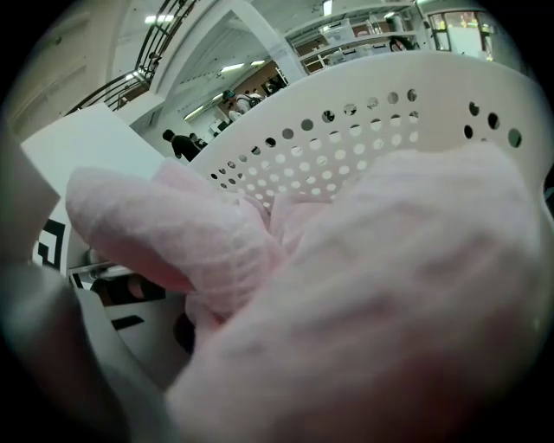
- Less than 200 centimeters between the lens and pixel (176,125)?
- no
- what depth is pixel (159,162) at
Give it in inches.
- 35.0 inches from the camera.
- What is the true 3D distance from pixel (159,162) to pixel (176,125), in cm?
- Close to 398.3 centimeters.
